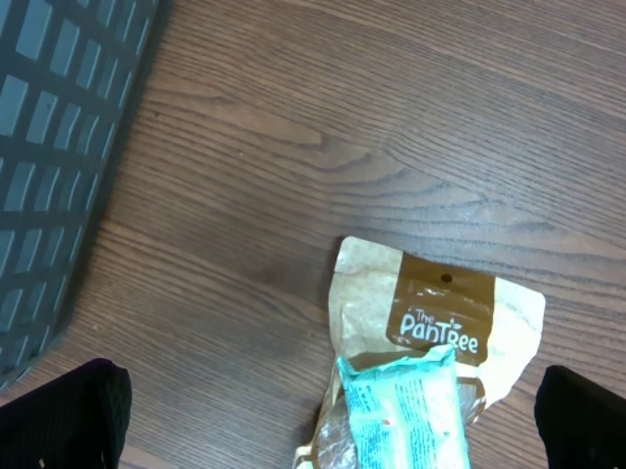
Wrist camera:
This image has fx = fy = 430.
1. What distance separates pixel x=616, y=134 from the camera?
around 303 millimetres
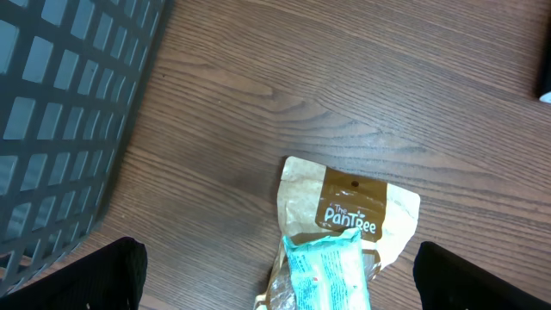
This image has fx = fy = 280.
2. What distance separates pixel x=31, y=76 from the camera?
around 149 millimetres
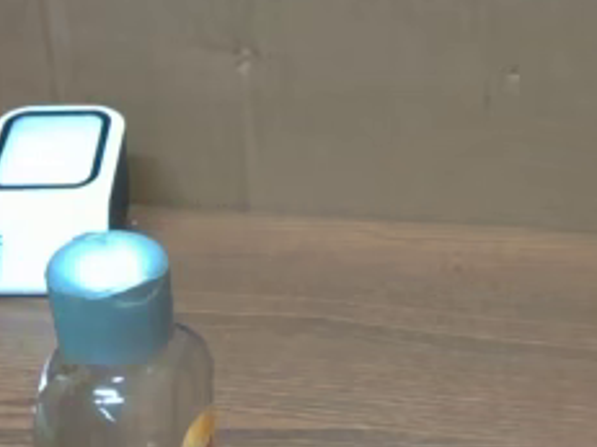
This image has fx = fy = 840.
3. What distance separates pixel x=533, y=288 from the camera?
around 532 millimetres
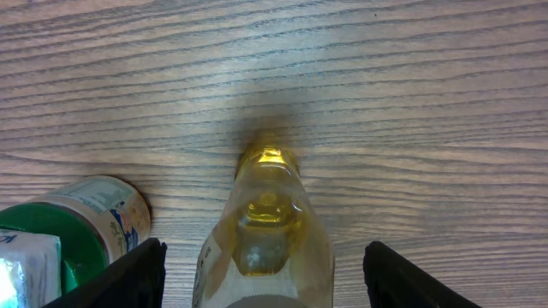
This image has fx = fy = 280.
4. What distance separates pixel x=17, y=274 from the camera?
around 98 millimetres
